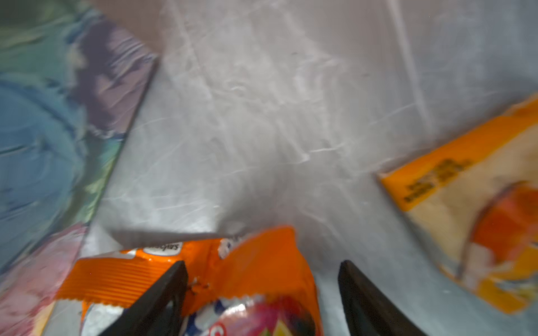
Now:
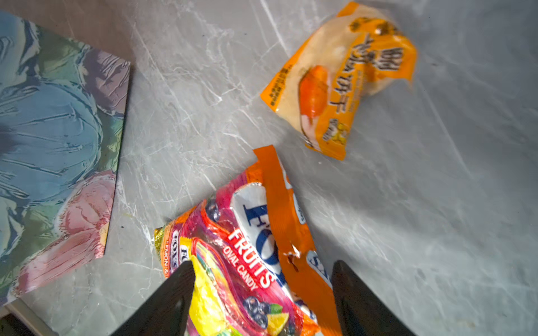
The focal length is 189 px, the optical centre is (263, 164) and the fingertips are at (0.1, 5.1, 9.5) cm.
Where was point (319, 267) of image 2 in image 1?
out of view
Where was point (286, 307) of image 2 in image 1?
out of view
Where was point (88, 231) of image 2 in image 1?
[14, 327]
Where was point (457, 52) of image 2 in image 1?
out of view
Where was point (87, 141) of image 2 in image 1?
[51, 190]
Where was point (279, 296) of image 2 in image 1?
out of view
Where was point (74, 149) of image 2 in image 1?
[21, 210]
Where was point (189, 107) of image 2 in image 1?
[247, 155]
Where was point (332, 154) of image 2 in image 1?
[491, 301]
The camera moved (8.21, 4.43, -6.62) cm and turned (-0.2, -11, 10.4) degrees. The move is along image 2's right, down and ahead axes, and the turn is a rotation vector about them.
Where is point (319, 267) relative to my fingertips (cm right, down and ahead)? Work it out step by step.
Same point in image 1: out of view, so can't triangulate
Depth ≈ 13.6 cm
Right of the camera ≈ 4.1 cm
Down from the camera ≈ 7.0 cm
From the fingertips = (right, down, depth) − fingertips = (4.1, 7.0, 13.6) − (0.1, 5.1, 9.5) = (4.0, 1.9, 4.1) cm
Between the fingers? no
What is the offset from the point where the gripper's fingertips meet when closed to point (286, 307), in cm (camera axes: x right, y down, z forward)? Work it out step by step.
Same point in image 1: out of view, so can't triangulate
Depth ≈ 12.2 cm
Right of the camera ≈ 1.5 cm
Down from the camera ≈ 8.6 cm
From the fingertips = (right, down, depth) − fingertips = (1.5, 8.6, 12.2) − (0.1, 5.1, 9.5) = (1.4, 3.5, 2.7) cm
Between the fingers? no
